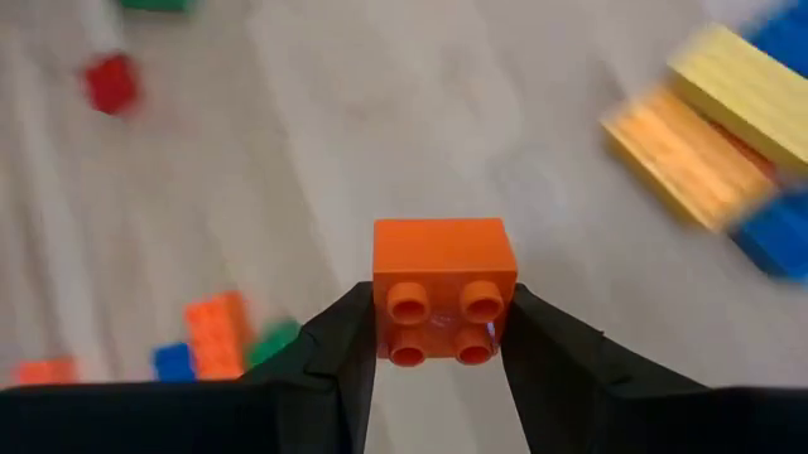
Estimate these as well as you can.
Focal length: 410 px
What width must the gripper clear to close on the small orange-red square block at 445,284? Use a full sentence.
The span of the small orange-red square block at 445,284 from edge to edge is 0.03 metres.
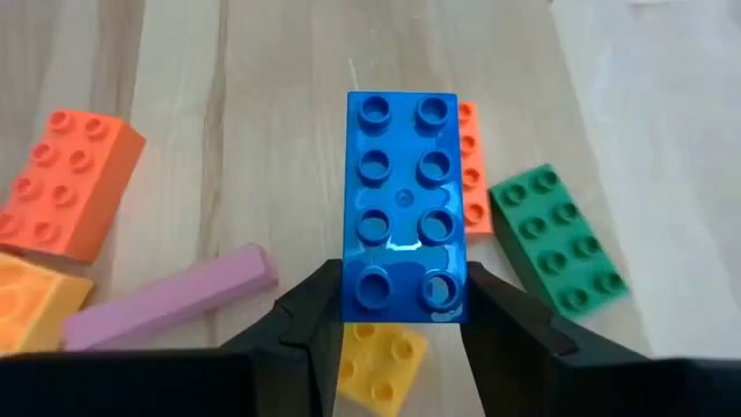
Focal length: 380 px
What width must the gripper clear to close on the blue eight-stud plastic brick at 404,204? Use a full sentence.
The span of the blue eight-stud plastic brick at 404,204 from edge to edge is 0.03 metres.
